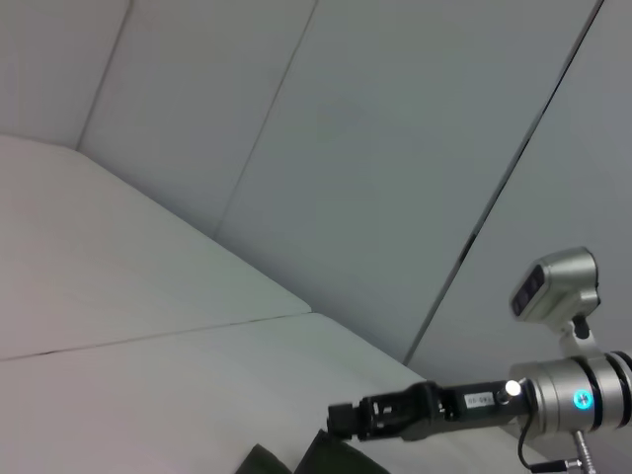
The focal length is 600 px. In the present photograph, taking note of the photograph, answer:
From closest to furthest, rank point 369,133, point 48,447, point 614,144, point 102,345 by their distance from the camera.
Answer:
point 48,447, point 102,345, point 614,144, point 369,133

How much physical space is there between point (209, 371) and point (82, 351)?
0.119 metres

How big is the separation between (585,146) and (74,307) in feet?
2.087

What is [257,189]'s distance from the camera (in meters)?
1.012

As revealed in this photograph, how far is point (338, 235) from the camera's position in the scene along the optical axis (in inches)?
36.96

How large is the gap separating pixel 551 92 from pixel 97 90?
2.622 ft

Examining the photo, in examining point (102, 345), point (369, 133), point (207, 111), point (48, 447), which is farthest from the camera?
point (207, 111)

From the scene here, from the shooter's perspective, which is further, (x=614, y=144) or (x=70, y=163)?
(x=70, y=163)

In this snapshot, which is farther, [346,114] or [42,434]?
[346,114]

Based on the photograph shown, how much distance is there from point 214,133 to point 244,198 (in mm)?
130

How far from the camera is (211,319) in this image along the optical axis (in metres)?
0.695

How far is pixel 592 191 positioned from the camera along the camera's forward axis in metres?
0.772

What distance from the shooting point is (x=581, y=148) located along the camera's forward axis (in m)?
0.778

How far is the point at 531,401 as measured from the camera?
442 millimetres

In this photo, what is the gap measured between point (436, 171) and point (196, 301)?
1.280 ft

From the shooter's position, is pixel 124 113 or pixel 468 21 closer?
pixel 468 21

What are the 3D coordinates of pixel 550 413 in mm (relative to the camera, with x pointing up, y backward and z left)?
(-124, -437, -173)

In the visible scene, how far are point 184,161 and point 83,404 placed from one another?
27.18 inches

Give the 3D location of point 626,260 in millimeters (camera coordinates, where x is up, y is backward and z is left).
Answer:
(-23, -754, -393)

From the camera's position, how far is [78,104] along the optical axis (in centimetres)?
112.2

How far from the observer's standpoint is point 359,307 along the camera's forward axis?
3.010ft

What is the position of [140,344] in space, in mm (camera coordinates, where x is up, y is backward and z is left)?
(-96, -564, 158)

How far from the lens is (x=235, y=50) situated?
3.371 feet
